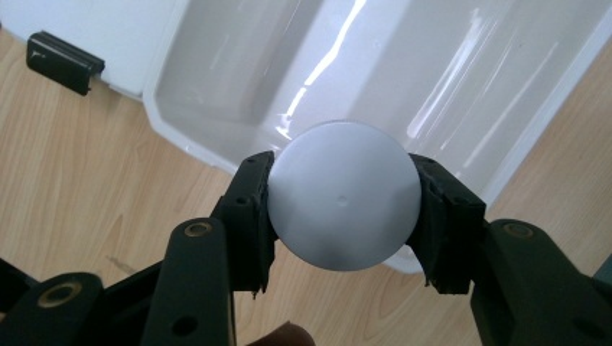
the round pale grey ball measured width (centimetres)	4.3
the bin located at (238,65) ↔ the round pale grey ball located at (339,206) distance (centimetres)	20.3
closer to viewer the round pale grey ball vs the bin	round pale grey ball
